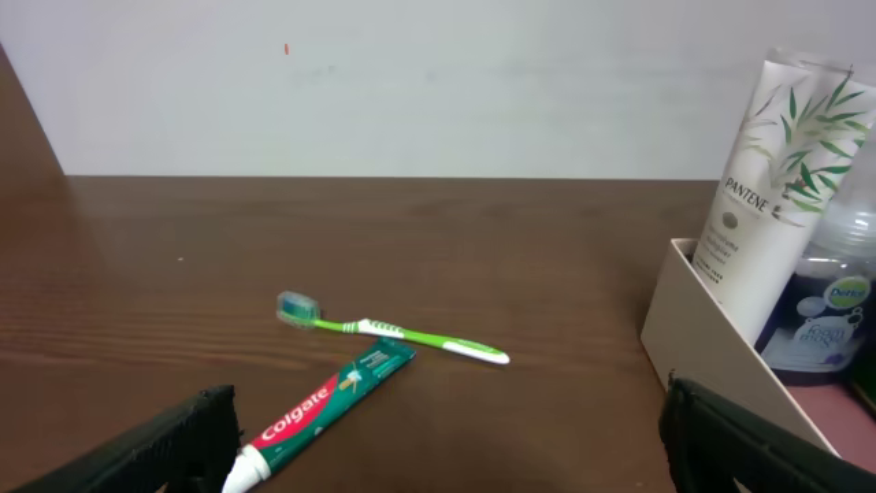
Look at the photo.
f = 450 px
Question: Pushing the toothpaste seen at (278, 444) from its right side in the image, would it travel toward the edge or the middle of the photo?
Answer: The edge.

Question: Holding the gripper still, which way must the toothpaste be shifted, right or left as the camera sees it, to end up at the gripper?
Answer: Right.

Question: If the image is covered over from the top downward, is the toothpaste hidden before the white tube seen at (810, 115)?
Answer: No.

Question: Do you disagree or agree: the gripper isn't to the right of the white tube in the wrist camera image.
Answer: Agree.

